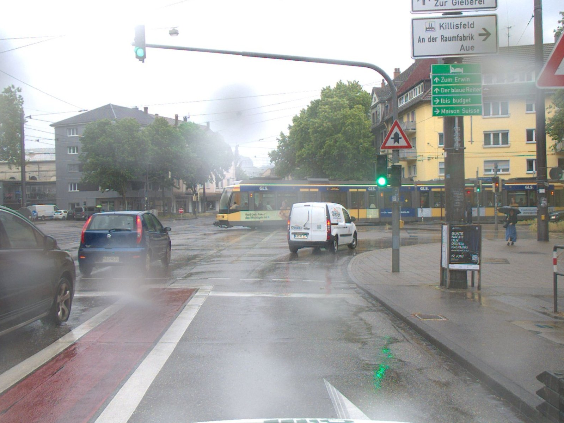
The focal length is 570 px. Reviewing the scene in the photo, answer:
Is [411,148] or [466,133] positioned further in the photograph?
[411,148]

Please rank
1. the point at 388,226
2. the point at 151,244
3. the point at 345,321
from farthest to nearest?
the point at 388,226 > the point at 151,244 > the point at 345,321

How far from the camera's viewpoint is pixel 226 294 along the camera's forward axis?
1034 centimetres

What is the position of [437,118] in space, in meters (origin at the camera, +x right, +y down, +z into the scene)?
(3.20, -1.83, 11.69)

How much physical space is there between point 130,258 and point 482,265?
24.9ft

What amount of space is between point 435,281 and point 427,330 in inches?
222

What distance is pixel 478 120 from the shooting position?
11.5 meters

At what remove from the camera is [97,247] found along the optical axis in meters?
12.7

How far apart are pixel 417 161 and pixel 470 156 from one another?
41.7 inches

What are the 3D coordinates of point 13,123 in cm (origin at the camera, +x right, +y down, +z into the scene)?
(-3481, -1092, 7356)

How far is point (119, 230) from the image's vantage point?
1285 cm

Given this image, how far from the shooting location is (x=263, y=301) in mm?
9544

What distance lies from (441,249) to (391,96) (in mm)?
3217

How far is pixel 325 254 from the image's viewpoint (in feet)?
65.5

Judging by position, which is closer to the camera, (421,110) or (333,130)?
(421,110)

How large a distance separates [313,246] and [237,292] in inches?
385

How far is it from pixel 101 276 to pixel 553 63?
10998mm

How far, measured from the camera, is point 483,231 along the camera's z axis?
11.6 m

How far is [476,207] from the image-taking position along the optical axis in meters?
44.9

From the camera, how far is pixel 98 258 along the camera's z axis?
12704 millimetres

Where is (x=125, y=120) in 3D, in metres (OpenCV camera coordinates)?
(-21.53, -11.93, 78.24)

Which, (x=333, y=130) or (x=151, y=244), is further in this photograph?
(x=333, y=130)

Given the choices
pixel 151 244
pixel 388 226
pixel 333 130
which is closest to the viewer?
pixel 151 244
